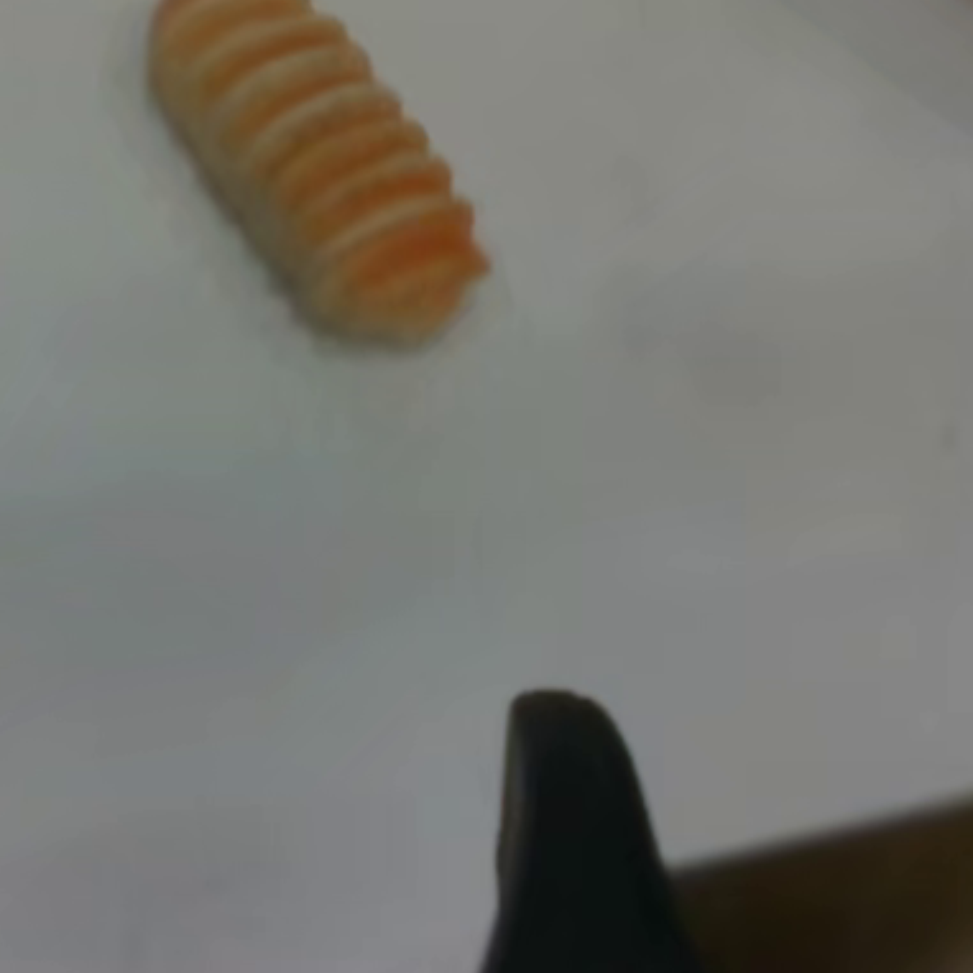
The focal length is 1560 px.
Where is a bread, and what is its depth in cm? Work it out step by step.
Location: (338, 192)
Edge pixels: (233, 211), (393, 92)
Size in the image = √((393 - 233)² + (211 - 92)²) = 199 px
Physical size ≈ 5.6 cm
Distance = focal length · physical size / size in the image = 1560 · 5.6 / 199 = 43.9 cm
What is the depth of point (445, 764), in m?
0.395
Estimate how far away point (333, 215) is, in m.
0.420
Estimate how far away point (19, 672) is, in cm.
40.7
